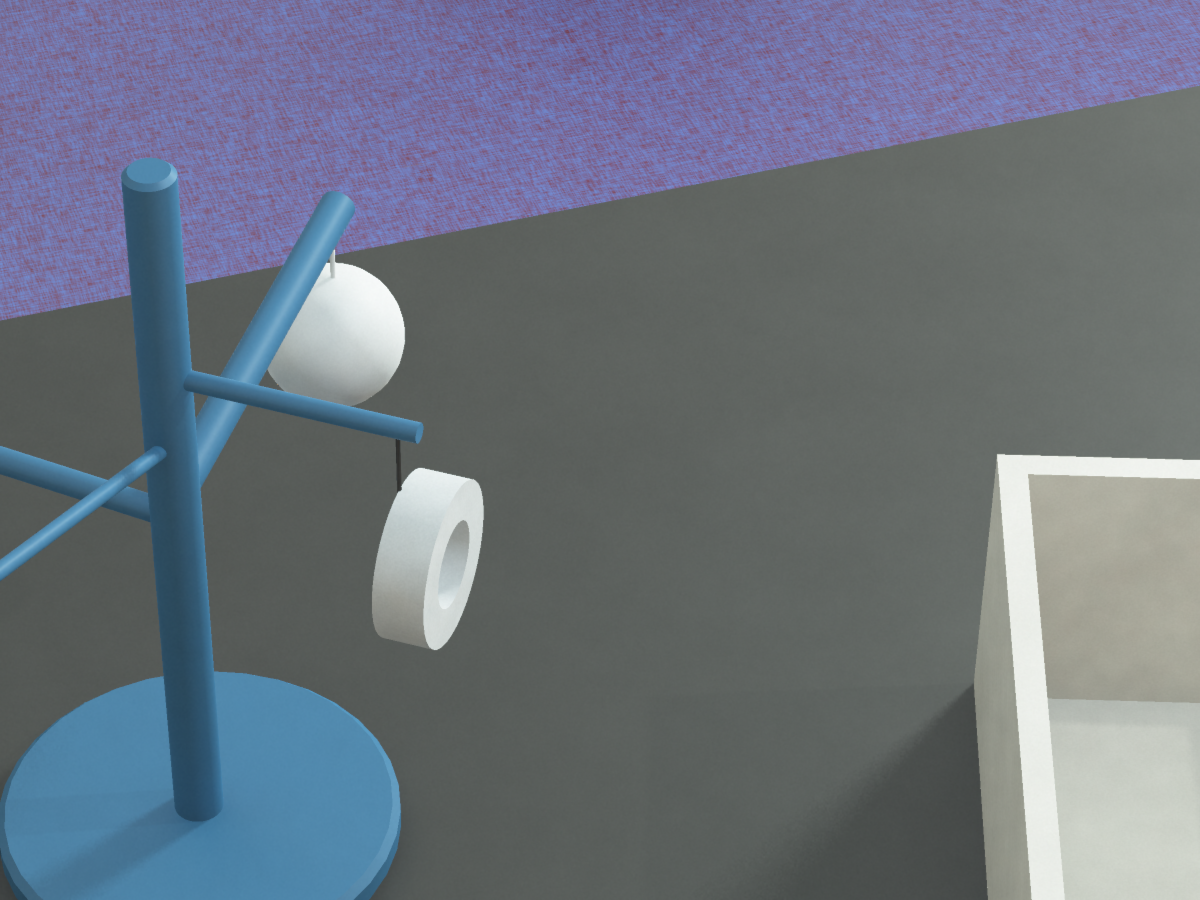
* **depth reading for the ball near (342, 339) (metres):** 1.46
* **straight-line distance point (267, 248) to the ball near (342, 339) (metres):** 1.78
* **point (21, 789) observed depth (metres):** 1.46
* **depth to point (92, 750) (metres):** 1.48
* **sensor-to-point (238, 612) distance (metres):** 1.56
